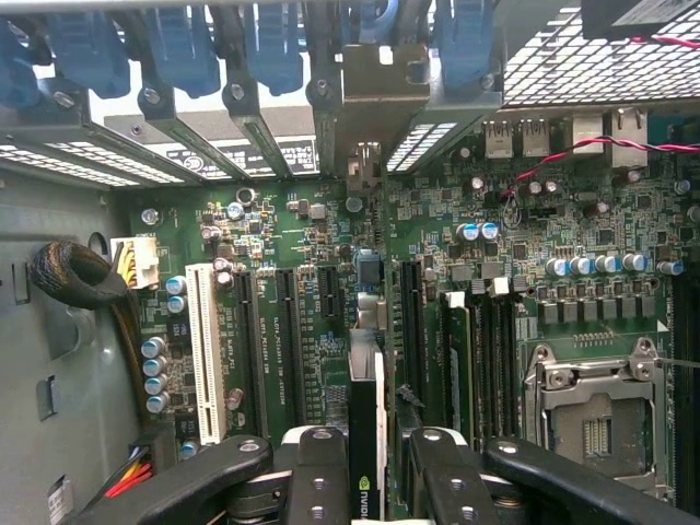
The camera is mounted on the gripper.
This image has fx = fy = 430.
distance from camera to the spot at (343, 84)?
Estimated at 9.9 cm.
Where along the depth axis is the motherboard at (329, 275), counting from the camera?
21.3 cm or so.
Guess how far the spot at (636, 314) is from the lens.
Approximately 22.1 cm.
distance from camera to the spot at (85, 487)?
About 17.3 cm.
Is the camera closer to the spot at (515, 76) than to the spot at (247, 264)?
Yep.
Camera distance of the spot at (266, 403)?
The depth is 21.7 cm.
depth from camera for the spot at (162, 195)
Roughly 21.0 cm.
Give an estimate of the distance between the motherboard at (329, 275) and the spot at (515, 76).
I get 11.7 cm.
